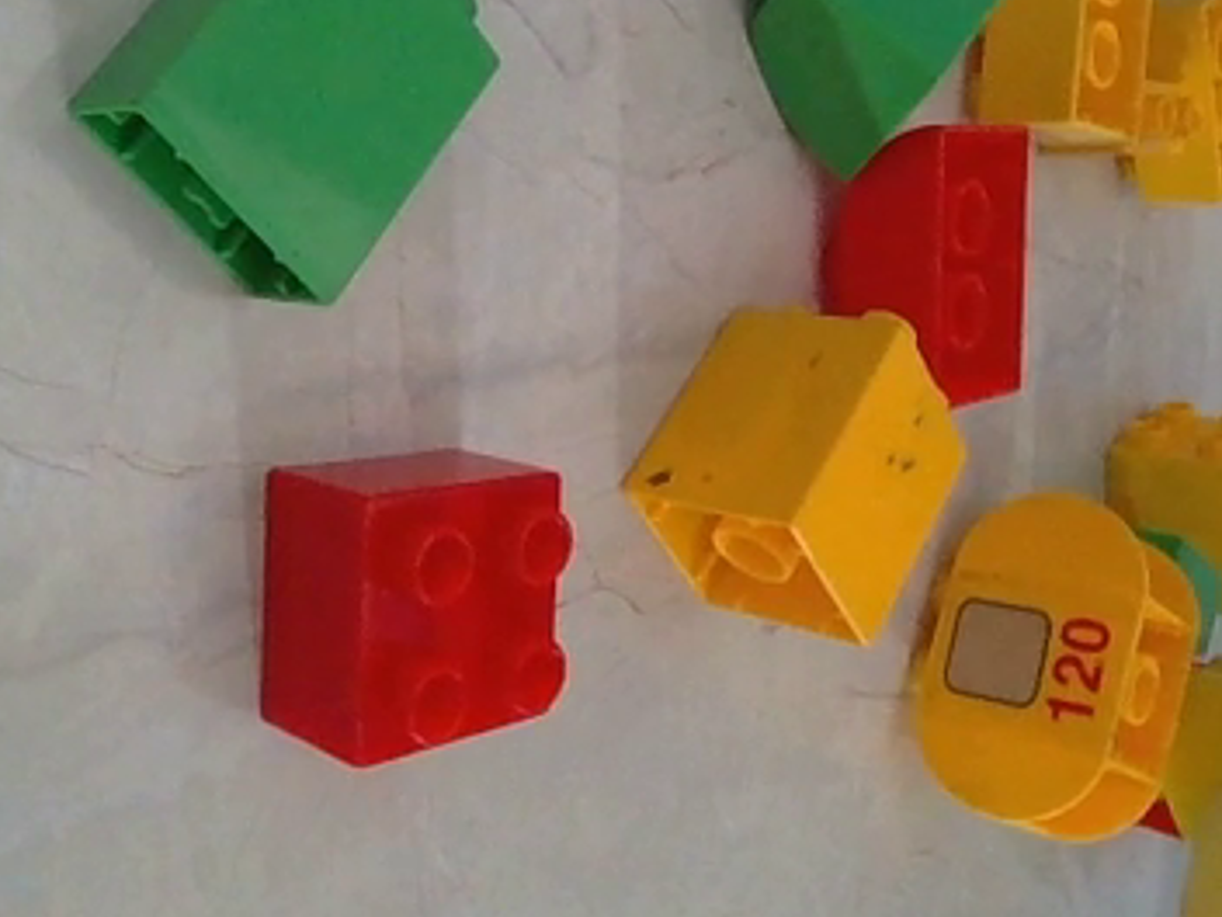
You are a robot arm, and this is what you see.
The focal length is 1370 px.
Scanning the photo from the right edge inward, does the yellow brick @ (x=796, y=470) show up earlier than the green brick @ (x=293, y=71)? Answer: yes
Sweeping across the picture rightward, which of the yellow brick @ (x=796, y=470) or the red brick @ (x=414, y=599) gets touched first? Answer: the red brick
